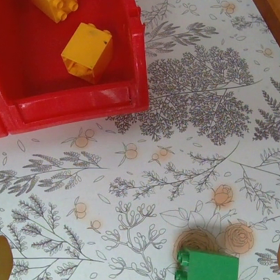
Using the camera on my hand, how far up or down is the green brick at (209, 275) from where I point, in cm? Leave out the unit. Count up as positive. -10.2
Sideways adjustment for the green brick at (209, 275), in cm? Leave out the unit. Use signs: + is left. -5.0
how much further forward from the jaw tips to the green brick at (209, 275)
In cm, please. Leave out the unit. 7.2
